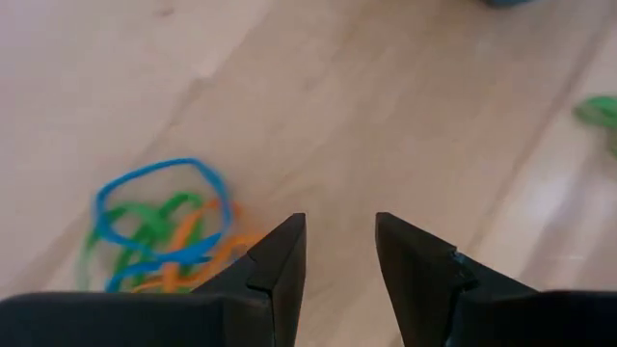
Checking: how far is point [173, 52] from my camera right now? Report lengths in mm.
About 160 mm
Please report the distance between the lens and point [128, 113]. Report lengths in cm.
About 15.5 cm
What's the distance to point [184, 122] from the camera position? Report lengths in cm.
About 16.2 cm
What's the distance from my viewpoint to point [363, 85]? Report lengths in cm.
About 18.6 cm
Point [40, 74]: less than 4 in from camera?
No
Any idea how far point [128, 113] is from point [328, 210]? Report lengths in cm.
About 11.6 cm
